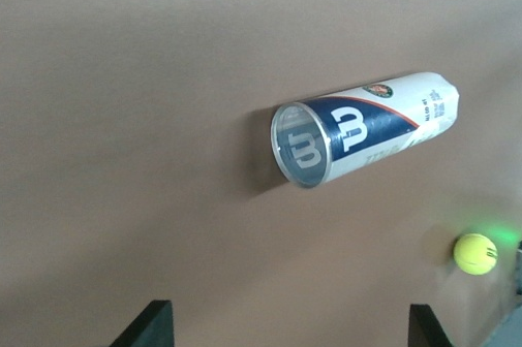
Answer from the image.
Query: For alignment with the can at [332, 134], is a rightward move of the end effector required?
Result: yes
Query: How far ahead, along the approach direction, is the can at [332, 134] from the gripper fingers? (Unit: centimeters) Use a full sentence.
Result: The forward distance from the fingertips along the approach axis to the can at [332, 134] is 16.3 cm.
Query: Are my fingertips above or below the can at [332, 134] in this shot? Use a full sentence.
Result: The fingertips appear below the can at [332, 134] in the shot.
